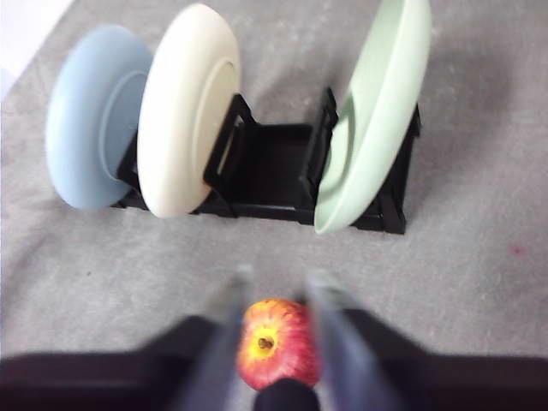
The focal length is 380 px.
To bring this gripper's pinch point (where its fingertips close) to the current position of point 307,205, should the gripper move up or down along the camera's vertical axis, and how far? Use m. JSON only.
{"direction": "up", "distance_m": 0.024}

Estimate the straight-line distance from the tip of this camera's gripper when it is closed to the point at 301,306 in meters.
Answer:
0.17

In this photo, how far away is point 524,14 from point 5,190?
0.76 metres

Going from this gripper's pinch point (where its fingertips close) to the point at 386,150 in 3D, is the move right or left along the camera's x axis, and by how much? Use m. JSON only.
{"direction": "right", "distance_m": 0.061}

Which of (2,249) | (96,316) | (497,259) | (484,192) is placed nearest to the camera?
(497,259)

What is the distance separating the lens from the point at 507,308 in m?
0.28

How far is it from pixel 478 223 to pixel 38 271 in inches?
20.39

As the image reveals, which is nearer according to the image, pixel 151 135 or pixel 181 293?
pixel 151 135

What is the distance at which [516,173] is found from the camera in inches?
12.81

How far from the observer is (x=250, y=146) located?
0.44 meters

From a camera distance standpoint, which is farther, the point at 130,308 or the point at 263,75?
the point at 263,75

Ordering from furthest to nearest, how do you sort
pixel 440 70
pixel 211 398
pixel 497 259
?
pixel 440 70
pixel 497 259
pixel 211 398

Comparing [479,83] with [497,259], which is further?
[479,83]

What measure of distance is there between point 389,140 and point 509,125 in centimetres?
19.4

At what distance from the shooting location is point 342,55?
1.553 feet

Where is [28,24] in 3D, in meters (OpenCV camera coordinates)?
(-0.543, -0.388, 0.830)

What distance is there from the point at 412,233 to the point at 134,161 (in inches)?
11.80

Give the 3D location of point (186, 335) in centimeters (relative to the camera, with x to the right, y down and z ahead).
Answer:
(-2.1, 2.9, 8.6)

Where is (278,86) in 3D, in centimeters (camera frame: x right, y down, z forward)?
(-0.3, -15.0, 49.3)

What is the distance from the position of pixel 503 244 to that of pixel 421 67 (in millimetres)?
168

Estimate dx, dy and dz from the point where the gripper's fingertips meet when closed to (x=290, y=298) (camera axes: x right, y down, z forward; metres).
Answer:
(0.009, 0.061, 0.221)

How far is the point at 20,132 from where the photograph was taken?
2.306 ft

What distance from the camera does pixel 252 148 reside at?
0.45m

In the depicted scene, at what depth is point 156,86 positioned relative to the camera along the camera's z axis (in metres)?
0.27

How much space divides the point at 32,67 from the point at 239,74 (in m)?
0.66

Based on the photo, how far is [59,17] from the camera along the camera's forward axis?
88.0cm

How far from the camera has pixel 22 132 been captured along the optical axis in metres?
0.70
